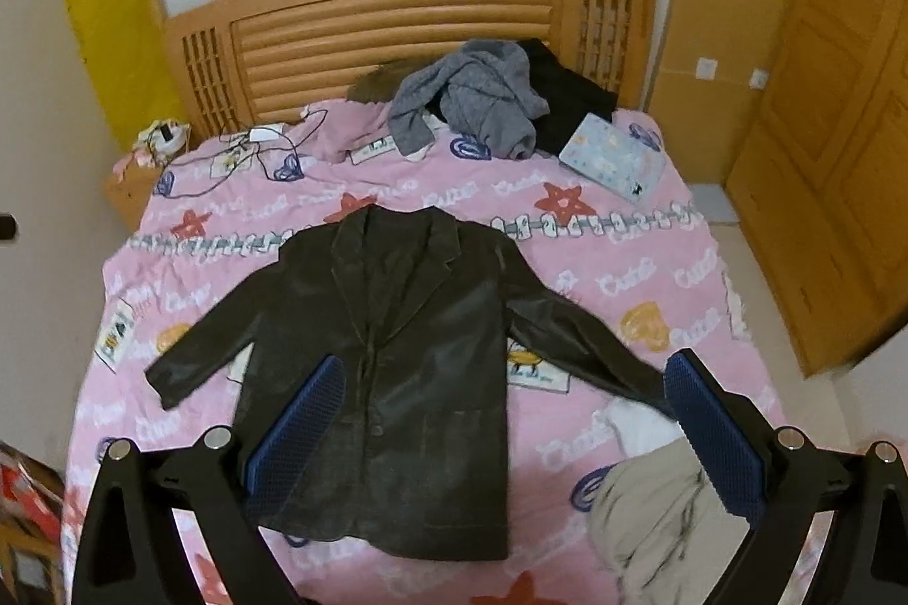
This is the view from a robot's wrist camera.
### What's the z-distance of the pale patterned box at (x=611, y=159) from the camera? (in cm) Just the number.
117.0

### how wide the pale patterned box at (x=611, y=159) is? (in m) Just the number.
0.294

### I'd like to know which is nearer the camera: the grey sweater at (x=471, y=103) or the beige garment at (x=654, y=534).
beige garment

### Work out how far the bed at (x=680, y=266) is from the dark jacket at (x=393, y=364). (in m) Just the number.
0.709

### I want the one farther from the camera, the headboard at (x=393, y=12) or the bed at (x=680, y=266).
headboard

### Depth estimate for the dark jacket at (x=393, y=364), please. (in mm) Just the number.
751

